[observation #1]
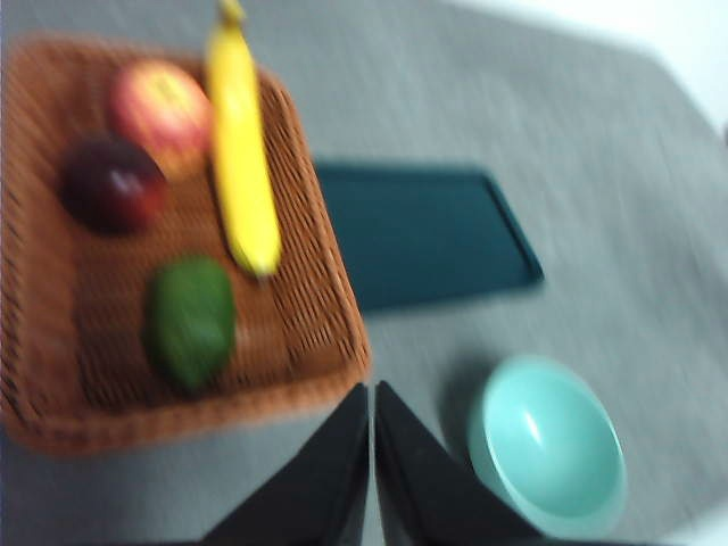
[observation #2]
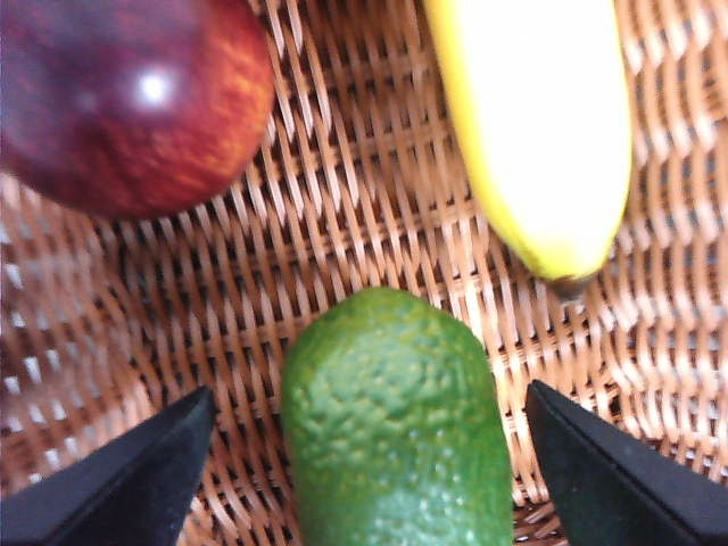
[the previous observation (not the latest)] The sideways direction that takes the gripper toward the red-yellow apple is left.
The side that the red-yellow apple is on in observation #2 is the left.
